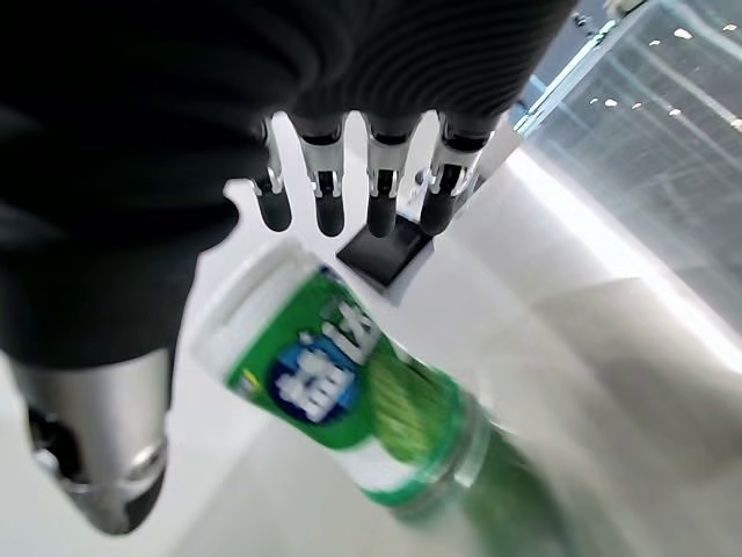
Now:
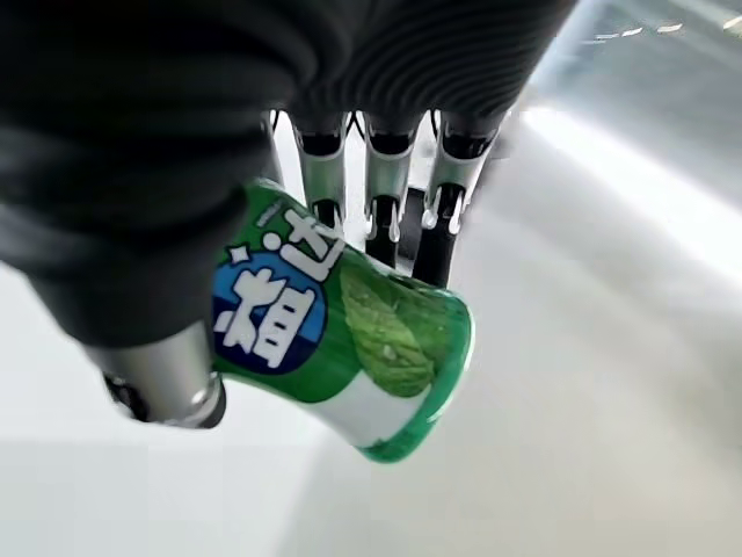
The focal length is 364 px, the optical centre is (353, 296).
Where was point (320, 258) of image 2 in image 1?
moved
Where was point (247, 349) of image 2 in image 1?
moved
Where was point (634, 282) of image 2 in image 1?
[550, 352]
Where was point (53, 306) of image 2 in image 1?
on the gripper
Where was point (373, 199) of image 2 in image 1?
moved
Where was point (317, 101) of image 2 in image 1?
on the gripper
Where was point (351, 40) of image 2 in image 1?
on the gripper
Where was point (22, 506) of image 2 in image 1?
out of view
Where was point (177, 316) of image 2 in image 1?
on the gripper
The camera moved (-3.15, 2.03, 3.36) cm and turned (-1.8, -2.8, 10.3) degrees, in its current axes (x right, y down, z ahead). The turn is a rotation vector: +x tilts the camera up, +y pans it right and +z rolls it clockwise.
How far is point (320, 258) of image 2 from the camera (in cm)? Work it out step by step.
In image 1: it moved, so can't triangulate
Estimated depth ≈ 10.6 cm
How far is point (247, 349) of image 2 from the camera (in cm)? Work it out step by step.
In image 1: it moved, so can't triangulate
Estimated depth ≈ 10.0 cm
